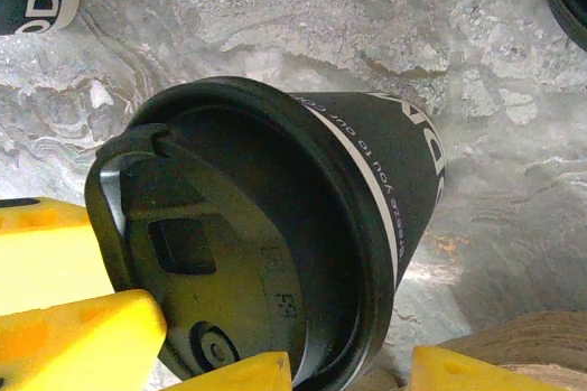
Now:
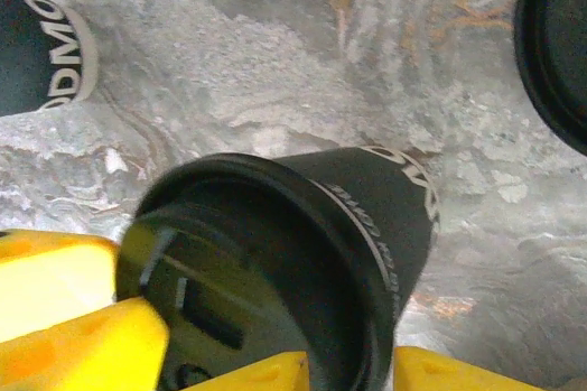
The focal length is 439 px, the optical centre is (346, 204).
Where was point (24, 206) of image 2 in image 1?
[6, 147]
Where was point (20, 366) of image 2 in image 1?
moved
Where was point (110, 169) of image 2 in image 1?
[95, 104]
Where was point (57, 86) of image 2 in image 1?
[34, 6]
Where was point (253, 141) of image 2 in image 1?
[245, 66]
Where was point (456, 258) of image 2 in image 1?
[458, 187]
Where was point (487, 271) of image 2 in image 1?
[491, 201]
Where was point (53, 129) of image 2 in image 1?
[34, 61]
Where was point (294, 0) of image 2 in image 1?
out of view
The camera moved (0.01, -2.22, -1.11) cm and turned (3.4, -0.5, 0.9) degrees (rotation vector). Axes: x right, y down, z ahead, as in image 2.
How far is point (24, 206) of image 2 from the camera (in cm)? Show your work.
Same point in image 1: (6, 147)
Lens distortion: small
Corrected for the turn = (6, 147) rotated by (-3.4, 0.5, -0.9) degrees = (13, 179)
Disparity in y = 179 − 206 = -27 px
Pixels from centre = 179 − 204 = -25 px
Depth = (focal length × move down − pixels from centre × move ahead) / disparity = (439 × (-2.22) − (-25) × (-1.11)) / (-27) = (-974.58 − 27.75) / (-27) = -1002.33 / (-27) = 37.1 cm
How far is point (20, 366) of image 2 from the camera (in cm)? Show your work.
Same point in image 1: it moved, so can't triangulate
Estimated depth ≈ 9.3 cm
